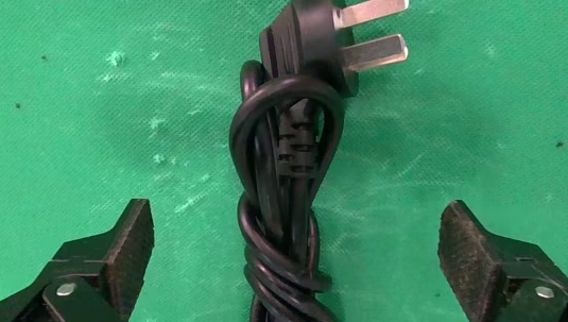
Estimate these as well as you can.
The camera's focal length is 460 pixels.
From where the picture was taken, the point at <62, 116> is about 22.1 centimetres away.
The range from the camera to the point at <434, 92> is 20.9 centimetres.
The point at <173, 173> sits 22.5 centimetres from the camera.
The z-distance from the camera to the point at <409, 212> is 22.1 centimetres.
